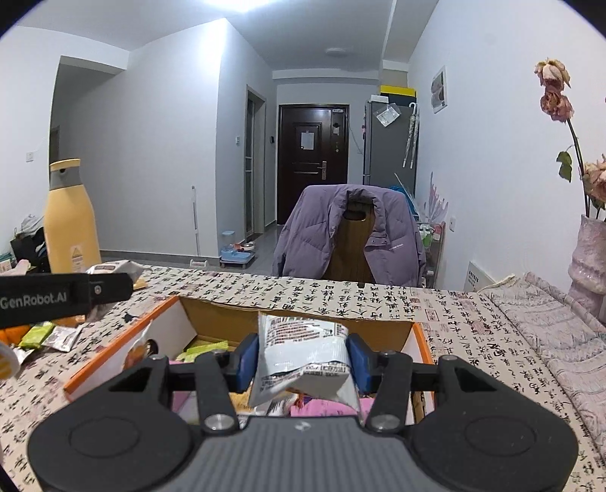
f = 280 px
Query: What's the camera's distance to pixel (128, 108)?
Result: Roughly 2315 mm from the viewpoint.
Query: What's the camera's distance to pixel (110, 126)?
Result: Roughly 2398 mm from the viewpoint.
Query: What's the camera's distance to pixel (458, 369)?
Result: Roughly 77 mm from the viewpoint.
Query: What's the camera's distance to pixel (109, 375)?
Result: Roughly 229 mm from the viewpoint.
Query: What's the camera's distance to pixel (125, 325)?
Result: Roughly 406 mm from the viewpoint.
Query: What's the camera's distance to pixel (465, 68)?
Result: Roughly 1135 mm from the viewpoint.
